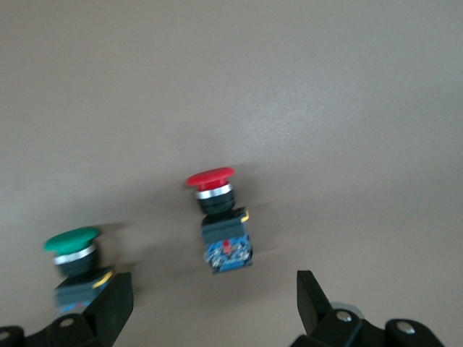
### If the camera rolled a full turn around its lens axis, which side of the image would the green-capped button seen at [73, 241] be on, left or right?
left

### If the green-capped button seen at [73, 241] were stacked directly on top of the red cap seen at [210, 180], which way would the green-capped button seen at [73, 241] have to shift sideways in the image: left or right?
right

